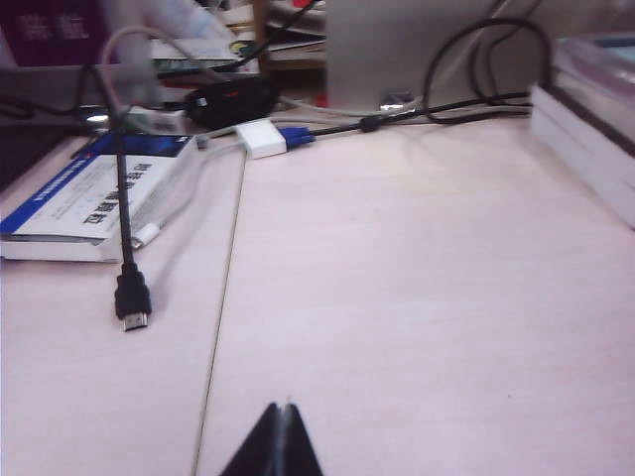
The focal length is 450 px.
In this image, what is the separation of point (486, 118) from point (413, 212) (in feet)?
0.773

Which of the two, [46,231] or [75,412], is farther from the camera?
[46,231]

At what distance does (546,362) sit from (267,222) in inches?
8.89

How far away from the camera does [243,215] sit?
0.383 m

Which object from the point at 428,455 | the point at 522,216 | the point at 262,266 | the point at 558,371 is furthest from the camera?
the point at 522,216

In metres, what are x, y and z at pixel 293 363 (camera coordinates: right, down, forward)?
(-0.019, 0.071, 0.257)

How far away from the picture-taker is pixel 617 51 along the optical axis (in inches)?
16.61

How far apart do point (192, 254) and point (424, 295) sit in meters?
0.173

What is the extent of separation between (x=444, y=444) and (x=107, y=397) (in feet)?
0.576

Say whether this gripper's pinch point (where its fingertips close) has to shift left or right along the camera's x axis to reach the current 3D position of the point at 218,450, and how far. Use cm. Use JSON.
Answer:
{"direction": "left", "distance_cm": 4.2}

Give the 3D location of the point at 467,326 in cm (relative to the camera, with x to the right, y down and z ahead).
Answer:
(8.7, 5.4, 27.8)

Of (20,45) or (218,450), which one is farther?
(20,45)

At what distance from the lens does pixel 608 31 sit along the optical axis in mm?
488

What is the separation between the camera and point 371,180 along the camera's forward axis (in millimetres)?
429

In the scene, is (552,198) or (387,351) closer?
(387,351)

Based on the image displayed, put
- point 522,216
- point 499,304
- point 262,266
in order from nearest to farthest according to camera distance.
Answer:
point 499,304 < point 262,266 < point 522,216

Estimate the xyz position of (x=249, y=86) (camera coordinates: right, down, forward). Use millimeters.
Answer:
(-89, -177, 525)

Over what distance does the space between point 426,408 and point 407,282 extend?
3.83 inches

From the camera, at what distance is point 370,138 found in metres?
0.508

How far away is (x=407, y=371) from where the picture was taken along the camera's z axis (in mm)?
252

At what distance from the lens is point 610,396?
23.7 cm

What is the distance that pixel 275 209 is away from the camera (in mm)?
390

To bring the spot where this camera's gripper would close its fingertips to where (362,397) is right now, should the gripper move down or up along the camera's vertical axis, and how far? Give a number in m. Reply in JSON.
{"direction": "down", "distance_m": 0.046}

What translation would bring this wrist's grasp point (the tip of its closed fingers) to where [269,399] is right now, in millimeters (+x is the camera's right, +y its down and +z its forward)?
(-21, 47, 144)

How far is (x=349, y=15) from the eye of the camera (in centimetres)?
49.6

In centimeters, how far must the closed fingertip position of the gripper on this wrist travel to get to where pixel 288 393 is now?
15.4

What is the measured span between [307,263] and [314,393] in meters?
0.110
